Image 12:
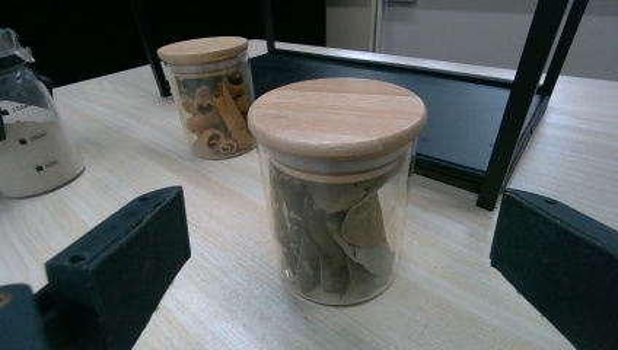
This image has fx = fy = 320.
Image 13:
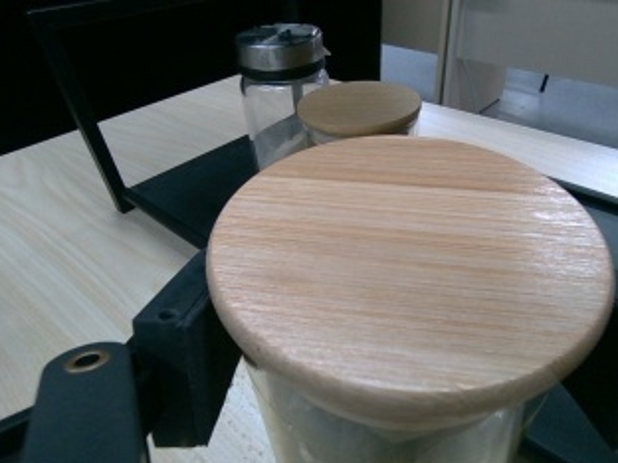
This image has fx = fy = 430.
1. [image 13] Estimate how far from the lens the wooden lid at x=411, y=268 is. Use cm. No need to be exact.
I'd say 7cm.
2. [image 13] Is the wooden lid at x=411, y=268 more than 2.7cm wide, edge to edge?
yes
